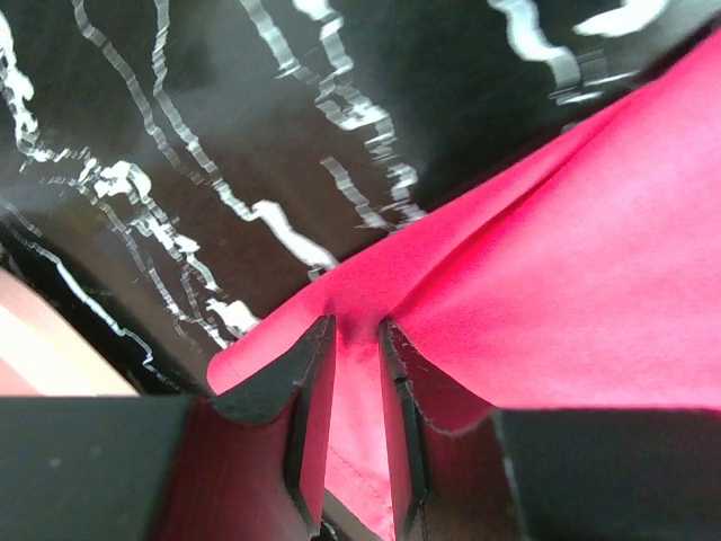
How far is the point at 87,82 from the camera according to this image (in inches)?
5.93

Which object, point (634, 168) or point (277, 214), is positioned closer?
point (634, 168)

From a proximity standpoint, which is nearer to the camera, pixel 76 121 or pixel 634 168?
pixel 634 168

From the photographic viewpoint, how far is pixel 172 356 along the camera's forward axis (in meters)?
0.226

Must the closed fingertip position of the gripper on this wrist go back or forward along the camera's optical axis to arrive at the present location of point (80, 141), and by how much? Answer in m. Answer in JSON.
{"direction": "forward", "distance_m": 0.018}

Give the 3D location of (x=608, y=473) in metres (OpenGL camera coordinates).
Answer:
(0.017, -0.014, -0.030)

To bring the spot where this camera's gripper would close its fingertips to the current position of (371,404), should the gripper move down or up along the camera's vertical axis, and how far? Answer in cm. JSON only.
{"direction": "down", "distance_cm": 3.0}

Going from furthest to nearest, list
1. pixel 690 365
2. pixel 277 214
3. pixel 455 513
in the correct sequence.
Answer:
pixel 277 214 → pixel 690 365 → pixel 455 513

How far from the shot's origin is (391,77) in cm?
10.8

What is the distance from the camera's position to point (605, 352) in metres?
0.119

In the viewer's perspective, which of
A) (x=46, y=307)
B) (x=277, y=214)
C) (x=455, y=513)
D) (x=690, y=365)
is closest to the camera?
(x=455, y=513)

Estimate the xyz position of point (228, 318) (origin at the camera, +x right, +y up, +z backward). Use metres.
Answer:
(-0.057, -0.019, -0.188)

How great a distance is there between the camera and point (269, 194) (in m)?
0.143

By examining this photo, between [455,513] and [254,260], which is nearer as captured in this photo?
[455,513]

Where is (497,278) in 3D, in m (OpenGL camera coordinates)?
(0.037, -0.001, -0.119)

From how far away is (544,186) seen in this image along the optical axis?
10.2 cm

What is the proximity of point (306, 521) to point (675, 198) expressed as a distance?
101 millimetres

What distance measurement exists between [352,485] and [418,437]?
0.161 metres

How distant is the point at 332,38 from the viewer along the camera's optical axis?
0.357ft

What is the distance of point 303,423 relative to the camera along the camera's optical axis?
0.077 metres

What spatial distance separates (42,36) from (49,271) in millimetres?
130

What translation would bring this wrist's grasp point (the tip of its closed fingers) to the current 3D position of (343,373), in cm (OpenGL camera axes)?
(-0.5, -1.7, -1.3)

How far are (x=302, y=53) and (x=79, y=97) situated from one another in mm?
96

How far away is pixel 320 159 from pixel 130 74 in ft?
0.235

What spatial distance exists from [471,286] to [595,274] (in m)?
0.031

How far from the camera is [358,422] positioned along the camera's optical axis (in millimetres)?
176

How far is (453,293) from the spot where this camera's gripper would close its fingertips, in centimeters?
3.8
